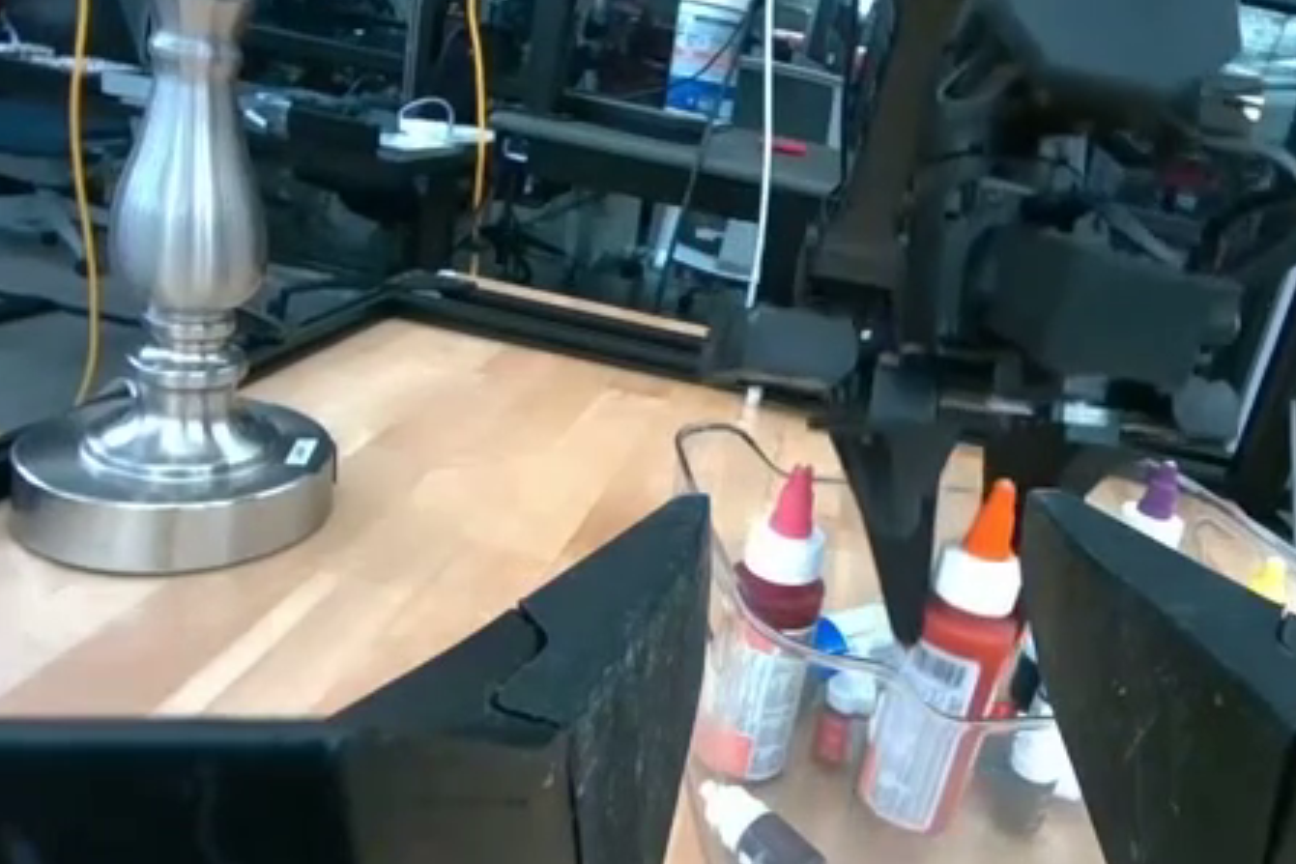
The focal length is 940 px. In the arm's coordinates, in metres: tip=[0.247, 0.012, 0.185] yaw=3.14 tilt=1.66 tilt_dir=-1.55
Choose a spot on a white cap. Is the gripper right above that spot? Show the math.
White cap: pixel (978, 584)
Spot straight below the gripper: below the image
Gap right in the image ≈ 0.065 m
Gap up in the image ≈ 0.159 m
Image right, in the arm's axes = (cos(yaw), sin(yaw)) = (cos(3.14), sin(3.14)) = (-1.000, 0.002)
Image up, in the arm's axes = (-sin(yaw), cos(yaw)) = (-0.002, -1.000)
Move = gap right × image right + gap up × image up = 0.065 × (-1.000, 0.002) + 0.159 × (-0.002, -1.000) = (-0.065, -0.159) m
Goal = tip + move = (0.247, 0.012) + (-0.065, -0.159) = (0.182, -0.147) m
Distance to move = √((-0.065)² + (-0.159)²) = 0.172 m
Lined up (within 0.02 m)? 0.172 ≥ 0.02, so no
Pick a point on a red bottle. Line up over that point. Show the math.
Red bottle: pixel (920, 758)
Spot straight below the gripper: below the image
Gap right in the image ≈ 0.067 m
Gap up in the image ≈ 0.171 m
Image right, in the arm's axes = (cos(yaw), sin(yaw)) = (cos(3.14), sin(3.14)) = (-1.000, 0.002)
Image up, in the arm's axes = (-sin(yaw), cos(yaw)) = (-0.002, -1.000)
Move = gap right × image right + gap up × image up = 0.067 × (-1.000, 0.002) + 0.171 × (-0.002, -1.000) = (-0.067, -0.171) m
Goal = tip + move = (0.247, 0.012) + (-0.067, -0.171) = (0.180, -0.159) m
Distance to move = √((-0.067)² + (-0.171)²) = 0.184 m
Already lined up (within 0.02 m)? 0.184 ≥ 0.02, so no
